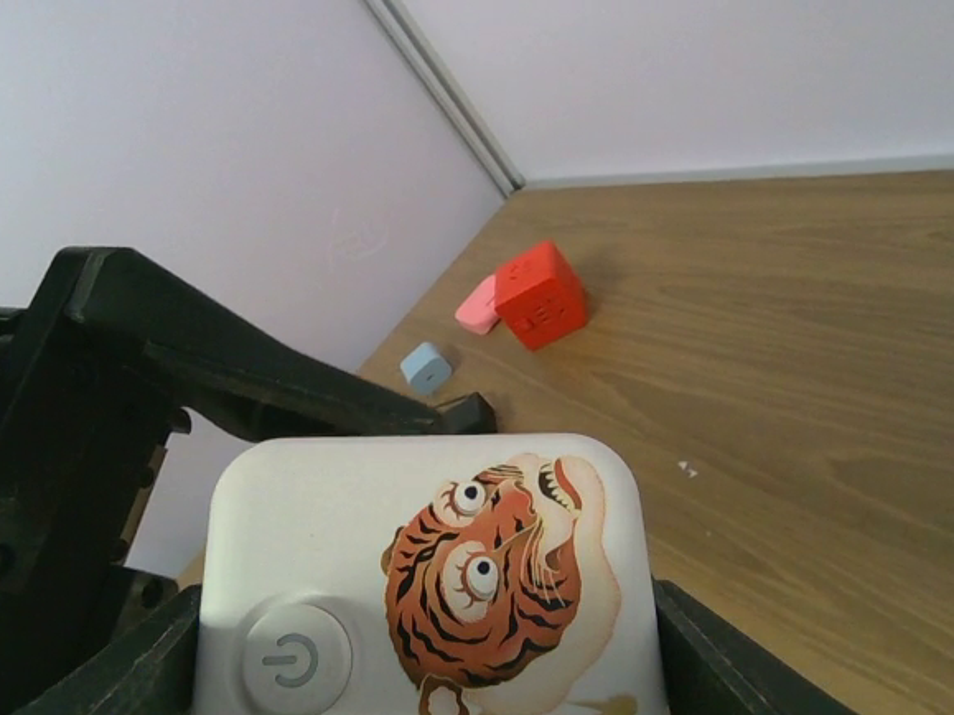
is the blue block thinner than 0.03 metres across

No.

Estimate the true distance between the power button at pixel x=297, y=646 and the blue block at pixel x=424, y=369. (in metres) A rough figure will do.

Around 0.56 metres.

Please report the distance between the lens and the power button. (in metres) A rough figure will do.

Around 0.07 metres.

